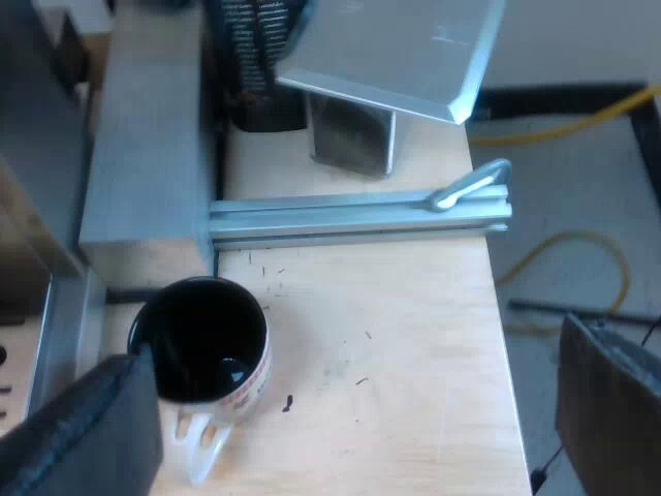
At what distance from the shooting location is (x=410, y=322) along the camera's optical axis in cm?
48.9

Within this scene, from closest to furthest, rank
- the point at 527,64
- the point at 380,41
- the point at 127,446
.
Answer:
the point at 127,446, the point at 380,41, the point at 527,64

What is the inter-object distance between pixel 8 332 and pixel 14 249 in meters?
0.055

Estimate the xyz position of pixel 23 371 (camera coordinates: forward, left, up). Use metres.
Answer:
(0.400, 0.199, -0.071)

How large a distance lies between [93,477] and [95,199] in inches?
15.37

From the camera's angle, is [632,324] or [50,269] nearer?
[50,269]

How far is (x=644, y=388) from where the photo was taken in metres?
0.084

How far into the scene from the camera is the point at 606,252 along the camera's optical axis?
4.672ft

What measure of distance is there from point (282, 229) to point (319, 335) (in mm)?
89

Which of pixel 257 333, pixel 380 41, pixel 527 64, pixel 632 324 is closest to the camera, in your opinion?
pixel 257 333

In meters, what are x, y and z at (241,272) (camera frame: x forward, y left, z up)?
(0.511, 0.080, -0.011)

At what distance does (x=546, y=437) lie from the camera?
1194 millimetres

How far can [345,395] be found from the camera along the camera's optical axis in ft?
1.505

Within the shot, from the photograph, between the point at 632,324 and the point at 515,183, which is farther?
the point at 515,183

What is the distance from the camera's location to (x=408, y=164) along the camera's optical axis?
0.562m

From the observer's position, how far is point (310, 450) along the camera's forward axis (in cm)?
43.9

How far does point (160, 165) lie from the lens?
46.1 centimetres

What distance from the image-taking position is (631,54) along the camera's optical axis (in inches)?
58.18

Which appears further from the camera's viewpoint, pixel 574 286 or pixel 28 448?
pixel 574 286

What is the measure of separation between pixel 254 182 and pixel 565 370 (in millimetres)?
464

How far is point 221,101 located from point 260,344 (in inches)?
10.96

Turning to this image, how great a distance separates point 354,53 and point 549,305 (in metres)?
1.019

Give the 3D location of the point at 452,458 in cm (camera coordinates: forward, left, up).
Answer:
(43.6, -7.8, -13.7)
